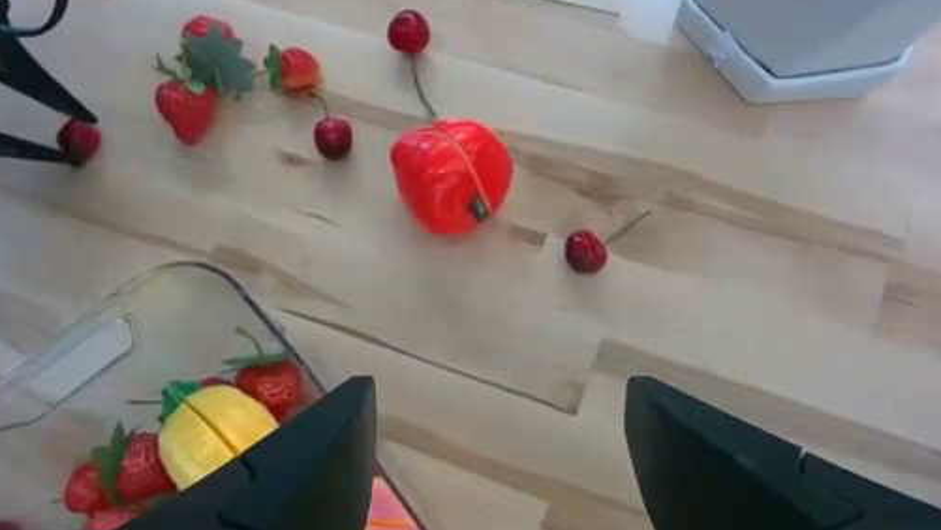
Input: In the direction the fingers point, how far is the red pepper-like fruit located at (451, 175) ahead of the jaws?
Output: roughly 20.2 centimeters
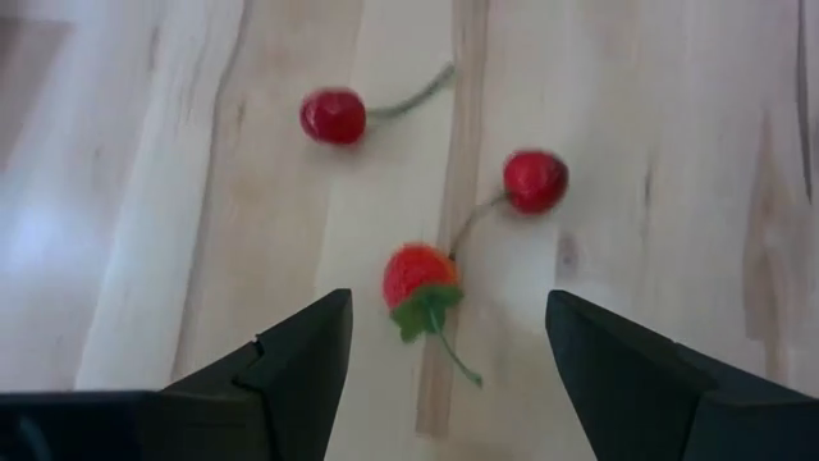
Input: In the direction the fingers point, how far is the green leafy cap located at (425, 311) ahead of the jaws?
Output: roughly 2.4 centimeters
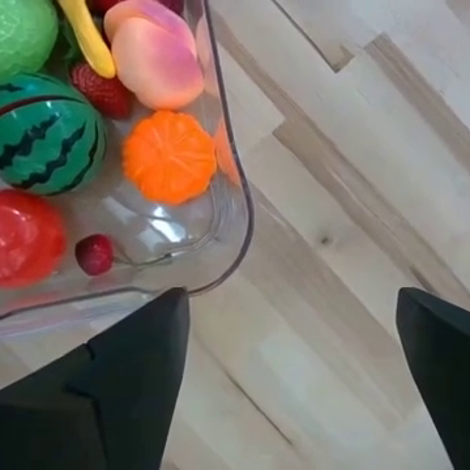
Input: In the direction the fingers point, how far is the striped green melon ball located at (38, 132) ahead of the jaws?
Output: roughly 10.5 centimeters
